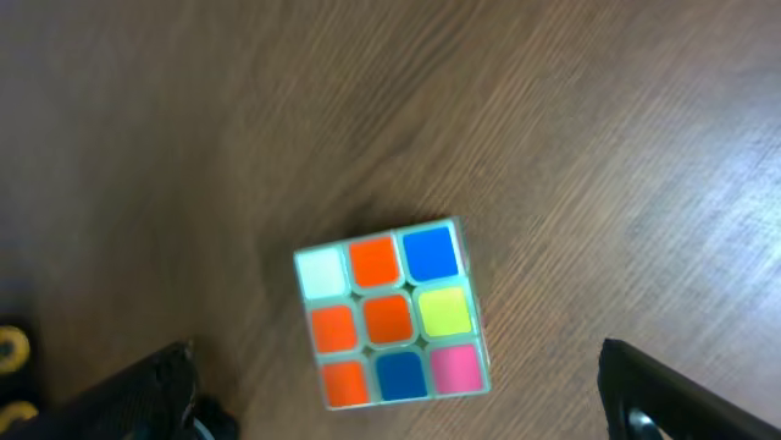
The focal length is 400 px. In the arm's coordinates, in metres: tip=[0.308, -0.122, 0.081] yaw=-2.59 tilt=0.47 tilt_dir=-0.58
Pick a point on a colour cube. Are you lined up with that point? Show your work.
Colour cube: pixel (392, 309)
Where the gripper would land: (408, 327)
Gap right in the picture ~ -0.005 m
Gap up in the picture ~ 0.005 m
Picture right, in the arm's axes = (cos(yaw), sin(yaw)) = (cos(-2.59), sin(-2.59)) = (-0.852, -0.524)
Picture up, in the arm's axes = (-sin(yaw), cos(yaw)) = (0.524, -0.852)
Move = gap right * picture right + gap up * picture up = -0.005 * (-0.852, -0.524) + 0.005 * (0.524, -0.852) = (0.007, -0.002) m
New position = tip + move = (0.308, -0.122) + (0.007, -0.002) = (0.315, -0.124) m
Length of the move = sqrt(0.007**2 + (-0.002)**2) = 0.007 m
Lined up (within 0.02 m)? 0.007 < 0.02, so yes
